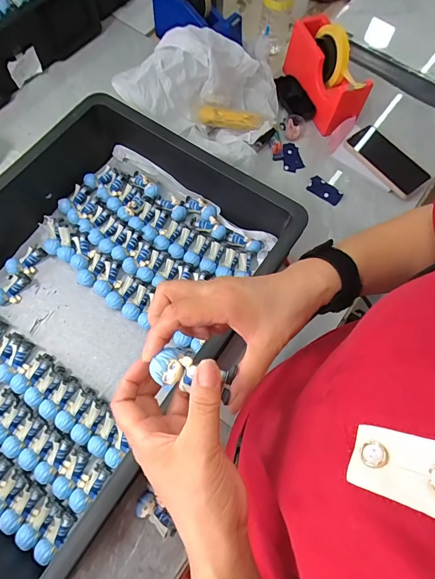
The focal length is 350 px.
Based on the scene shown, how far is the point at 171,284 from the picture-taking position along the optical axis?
0.881 ft

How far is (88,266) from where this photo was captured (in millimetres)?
547

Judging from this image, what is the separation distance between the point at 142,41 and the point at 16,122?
306mm

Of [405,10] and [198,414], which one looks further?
[405,10]

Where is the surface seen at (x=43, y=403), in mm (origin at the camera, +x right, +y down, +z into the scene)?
(-237, 155, 470)

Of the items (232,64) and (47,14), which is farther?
(47,14)

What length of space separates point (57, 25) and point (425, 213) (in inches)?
29.50

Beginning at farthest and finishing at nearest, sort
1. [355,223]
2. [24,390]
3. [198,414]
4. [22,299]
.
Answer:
1. [355,223]
2. [22,299]
3. [24,390]
4. [198,414]

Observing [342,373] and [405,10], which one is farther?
[405,10]

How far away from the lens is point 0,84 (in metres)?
0.653

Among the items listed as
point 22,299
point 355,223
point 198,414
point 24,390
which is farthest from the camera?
point 355,223

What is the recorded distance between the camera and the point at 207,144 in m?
0.580

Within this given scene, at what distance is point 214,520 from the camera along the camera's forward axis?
0.198m

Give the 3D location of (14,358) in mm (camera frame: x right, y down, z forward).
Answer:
(-285, 97, 486)

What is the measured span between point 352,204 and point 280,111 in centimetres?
21.5

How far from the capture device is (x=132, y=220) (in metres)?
0.573

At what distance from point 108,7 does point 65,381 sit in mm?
822

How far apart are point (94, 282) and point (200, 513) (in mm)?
406

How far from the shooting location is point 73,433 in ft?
1.506

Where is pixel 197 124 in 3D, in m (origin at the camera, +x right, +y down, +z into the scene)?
(-0.036, -0.296, 0.618)

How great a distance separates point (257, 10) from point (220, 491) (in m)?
0.875

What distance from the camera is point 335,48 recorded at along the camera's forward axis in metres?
0.541

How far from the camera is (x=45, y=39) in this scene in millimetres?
668
